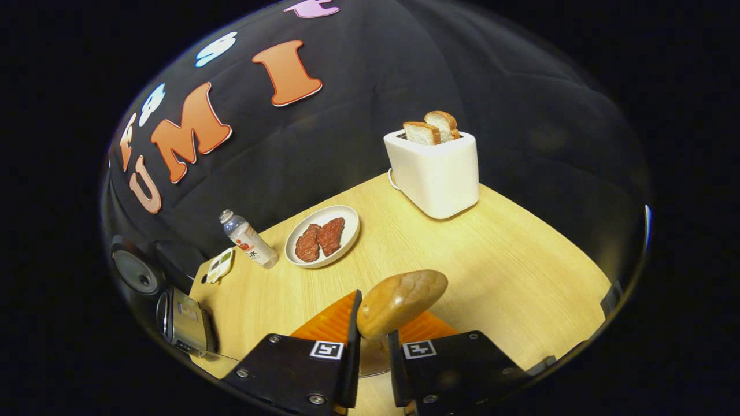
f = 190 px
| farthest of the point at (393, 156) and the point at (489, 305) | The point at (393, 156) |
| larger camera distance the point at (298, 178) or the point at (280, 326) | The point at (298, 178) |
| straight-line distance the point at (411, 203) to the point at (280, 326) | 428mm |
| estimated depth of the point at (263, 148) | 477mm |
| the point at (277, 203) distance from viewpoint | 595mm |
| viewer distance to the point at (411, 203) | 437mm |
